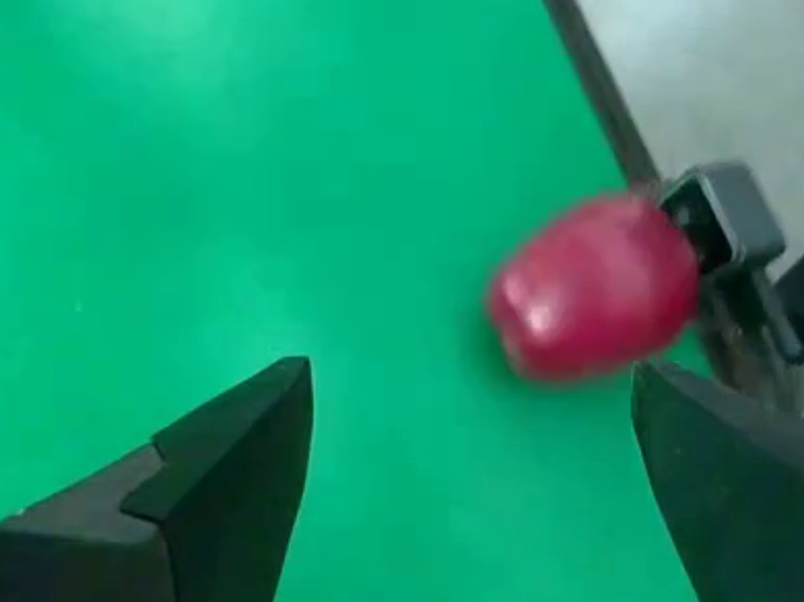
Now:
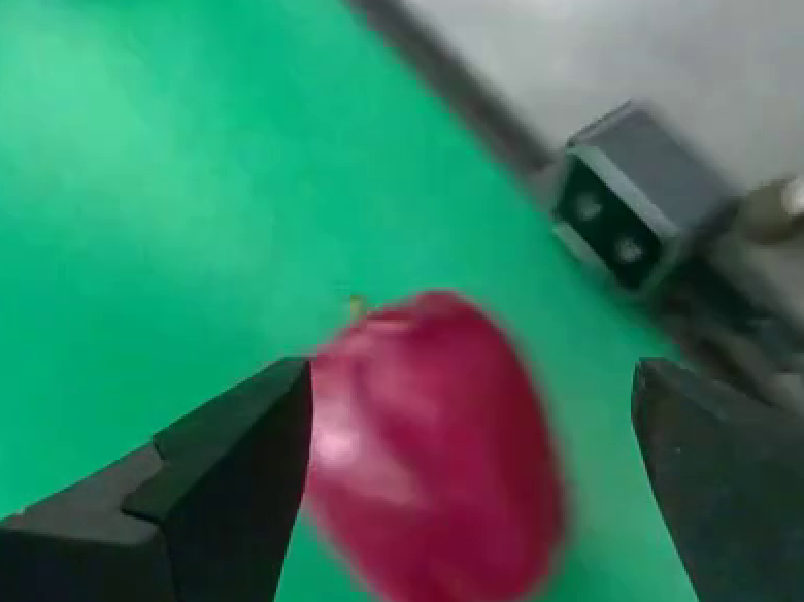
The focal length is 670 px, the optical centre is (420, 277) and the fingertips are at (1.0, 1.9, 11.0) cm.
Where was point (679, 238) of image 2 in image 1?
[744, 254]
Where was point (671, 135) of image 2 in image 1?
[757, 187]
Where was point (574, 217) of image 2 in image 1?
[672, 218]
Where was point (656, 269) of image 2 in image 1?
[717, 270]
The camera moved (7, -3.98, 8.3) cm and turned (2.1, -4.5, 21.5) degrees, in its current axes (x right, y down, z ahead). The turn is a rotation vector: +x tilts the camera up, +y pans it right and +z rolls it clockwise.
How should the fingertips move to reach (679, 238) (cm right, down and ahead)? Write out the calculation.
In image 1: (744, 254)
Lens distortion: small
Without the rotation = (744, 254) rotated by (-2.1, 4.5, -21.5) degrees = (781, 146)
Parallax in x = 781 - 679 = 102 px
Pixels from centre = 781 - 420 = 361 px
Depth = (focal length · move right - pixels from centre · move ahead) / parallax = (670 · 7 - 361 · 8.3) / 102 = (4690 - 2996.3) / 102 = 1693.7 / 102 = 16.6 cm
Right of the camera = (x - centre x) · depth / focal length = (679 - 420) · 16.6 / 670 = 6.4 cm
Down from the camera = (y - centre y) · depth / focal length = (238 - 277) · 16.6 / 670 = -1.0 cm
From the fingertips = (right, down, depth) - fingertips = (6.4, -1.0, 16.6) - (1.0, 1.9, 11.0) = (5.4, -2.9, 5.6) cm
Between the fingers? no
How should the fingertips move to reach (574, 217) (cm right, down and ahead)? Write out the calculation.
In image 1: (672, 218)
Lens distortion: small
Without the rotation = (672, 218) rotated by (-2.1, 4.5, -21.5) degrees = (695, 140)
Parallax in x = 695 - 574 = 121 px
Pixels from centre = 695 - 420 = 275 px
Depth = (focal length · move right - pixels from centre · move ahead) / parallax = (670 · 7 - 275 · 8.3) / 121 = (4690 - 2282.5) / 121 = 2407.5 / 121 = 19.9 cm
Right of the camera = (x - centre x) · depth / focal length = (574 - 420) · 19.9 / 670 = 4.6 cm
Down from the camera = (y - centre y) · depth / focal length = (217 - 277) · 19.9 / 670 = -1.8 cm
From the fingertips = (right, down, depth) - fingertips = (4.6, -1.8, 19.9) - (1.0, 1.9, 11.0) = (3.6, -3.7, 8.9) cm
Between the fingers? no
